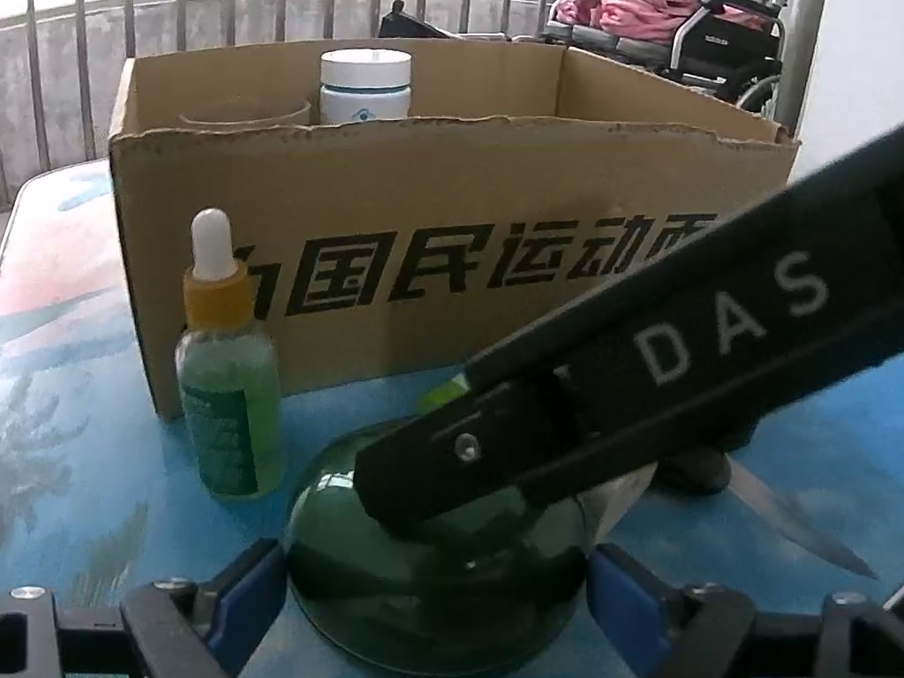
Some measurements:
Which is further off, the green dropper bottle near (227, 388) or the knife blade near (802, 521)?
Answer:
The knife blade.
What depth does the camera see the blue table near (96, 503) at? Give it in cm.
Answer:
Around 19.6 cm.
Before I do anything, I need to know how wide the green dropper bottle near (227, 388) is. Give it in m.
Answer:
The green dropper bottle near (227, 388): about 0.029 m.
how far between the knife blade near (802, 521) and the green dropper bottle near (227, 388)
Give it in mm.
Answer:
Best guess: 211 mm.
